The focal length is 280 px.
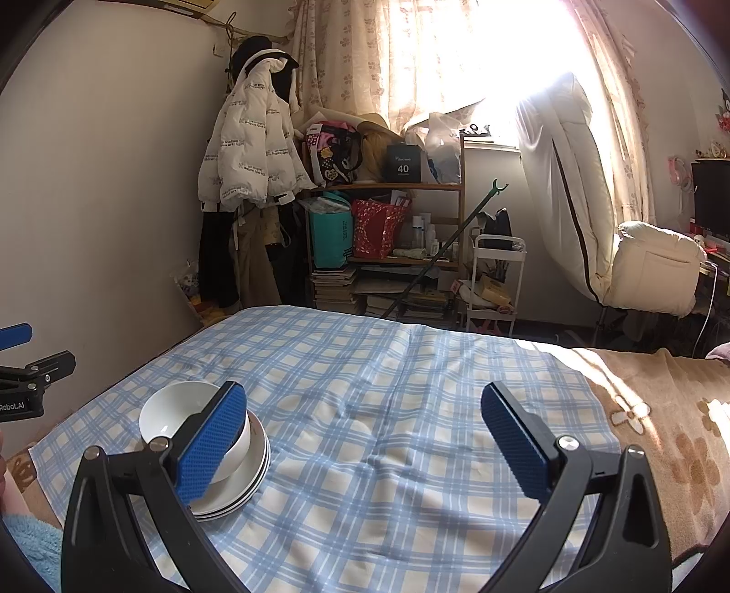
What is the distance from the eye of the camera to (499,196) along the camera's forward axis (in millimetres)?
1145

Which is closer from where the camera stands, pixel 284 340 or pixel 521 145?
pixel 284 340

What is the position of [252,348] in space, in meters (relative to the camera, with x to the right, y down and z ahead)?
(-0.213, 0.085, 0.506)

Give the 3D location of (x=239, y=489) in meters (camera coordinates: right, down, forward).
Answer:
(-0.125, 0.187, 0.218)

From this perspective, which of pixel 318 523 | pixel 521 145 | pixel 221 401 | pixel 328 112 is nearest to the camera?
pixel 221 401

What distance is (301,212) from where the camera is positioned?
4.315ft

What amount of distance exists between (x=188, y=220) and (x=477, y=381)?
139.2 cm

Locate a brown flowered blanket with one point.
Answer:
(662,411)

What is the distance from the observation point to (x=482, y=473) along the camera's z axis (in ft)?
0.816

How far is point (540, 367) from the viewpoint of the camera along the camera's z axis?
0.415 metres

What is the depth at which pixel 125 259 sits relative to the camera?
0.889 meters

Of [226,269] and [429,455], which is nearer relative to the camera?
[429,455]

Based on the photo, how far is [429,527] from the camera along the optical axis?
0.196 m

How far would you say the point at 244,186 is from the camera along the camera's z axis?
838 mm

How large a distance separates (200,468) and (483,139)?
1465mm

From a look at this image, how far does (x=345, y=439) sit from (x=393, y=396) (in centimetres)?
9.9

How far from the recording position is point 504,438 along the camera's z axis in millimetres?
81

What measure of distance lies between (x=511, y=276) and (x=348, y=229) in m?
0.735
